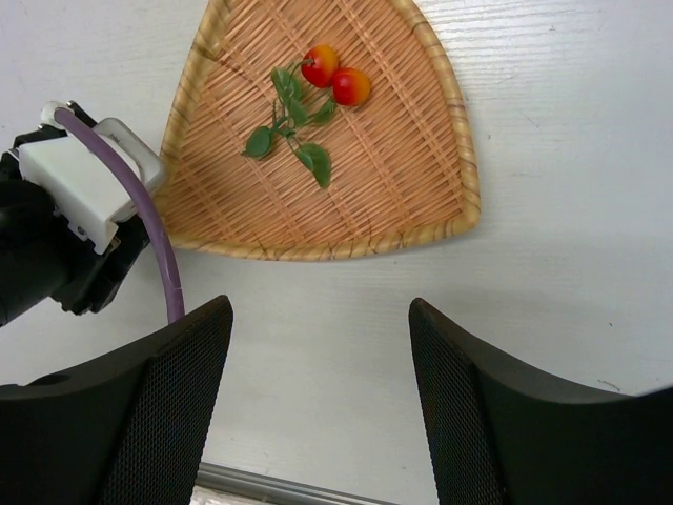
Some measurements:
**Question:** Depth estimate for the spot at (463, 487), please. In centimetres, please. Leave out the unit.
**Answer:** 8.6

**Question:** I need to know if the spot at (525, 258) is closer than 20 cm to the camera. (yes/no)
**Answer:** No

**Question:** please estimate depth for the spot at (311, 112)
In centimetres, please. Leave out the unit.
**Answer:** 28.7

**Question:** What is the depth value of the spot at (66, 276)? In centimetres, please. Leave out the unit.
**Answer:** 25.6

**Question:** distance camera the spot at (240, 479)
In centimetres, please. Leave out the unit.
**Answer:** 42.0

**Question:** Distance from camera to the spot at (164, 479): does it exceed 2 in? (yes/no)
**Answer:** Yes

